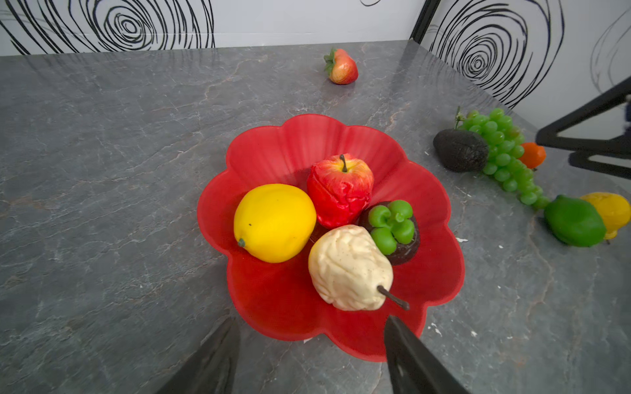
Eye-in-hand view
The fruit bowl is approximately 24.5 cm in width.
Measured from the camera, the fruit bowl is 28.1 cm away.
